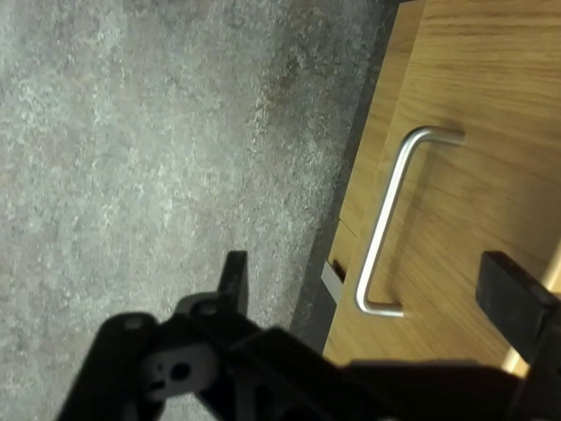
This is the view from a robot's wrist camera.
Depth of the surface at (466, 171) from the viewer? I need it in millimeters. 217 millimeters.
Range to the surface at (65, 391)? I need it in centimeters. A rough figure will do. 109 centimeters.
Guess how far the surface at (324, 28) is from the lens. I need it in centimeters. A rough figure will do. 93 centimeters.
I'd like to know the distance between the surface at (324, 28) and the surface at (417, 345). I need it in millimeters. 838 millimeters.
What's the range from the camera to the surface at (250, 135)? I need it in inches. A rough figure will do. 39 inches.
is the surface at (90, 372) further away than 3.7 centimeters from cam Yes.
